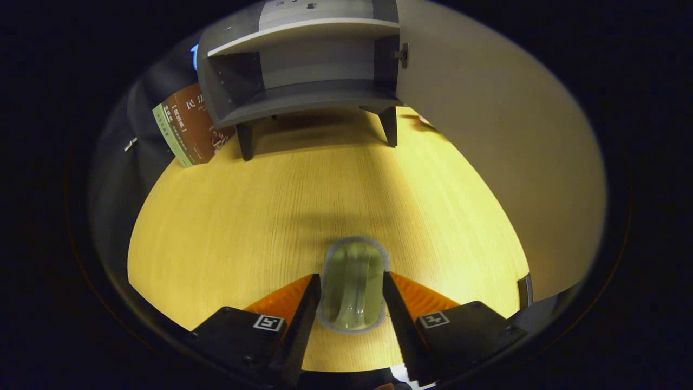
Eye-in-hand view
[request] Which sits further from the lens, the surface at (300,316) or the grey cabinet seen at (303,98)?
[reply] The grey cabinet seen at (303,98).
